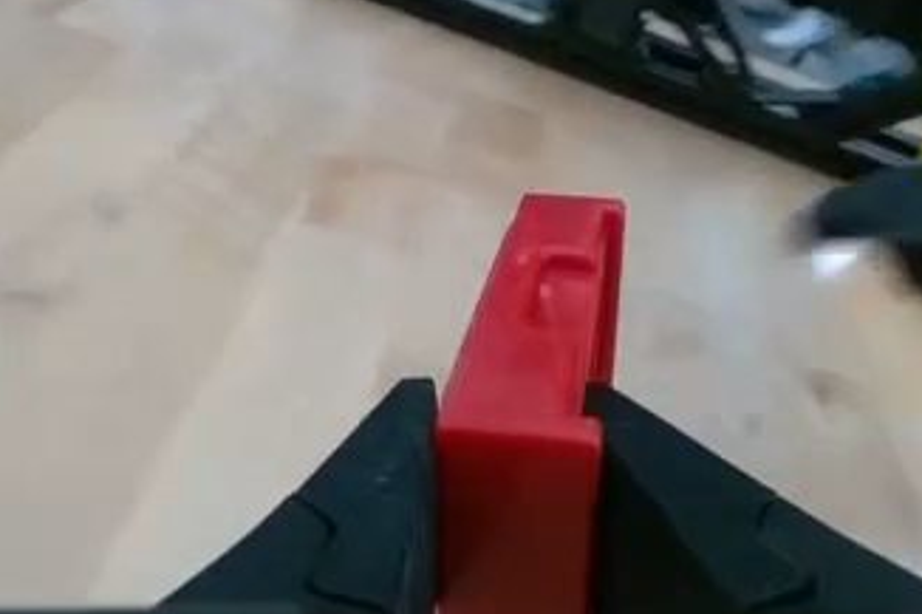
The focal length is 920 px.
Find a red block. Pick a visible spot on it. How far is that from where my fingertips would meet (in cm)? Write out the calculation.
Where the fingertips would meet: pixel (496, 413), depth ≈ 11.0 cm
Red block: pixel (530, 428), depth ≈ 8.5 cm
Ahead = object depth − fingertip depth = 8.5 − 11.0 = -2.5 cm
Right of the fingertips ≈ 0.1 cm
Down from the fingertips ≈ -0.3 cm
Straight-line distance = √(ahead² + right² + down²) = √((-2.5)² + 0.1² + (-0.3)²) = 2.5 cm
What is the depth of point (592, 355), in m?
0.10
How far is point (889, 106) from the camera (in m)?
0.51
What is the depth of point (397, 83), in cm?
43.7
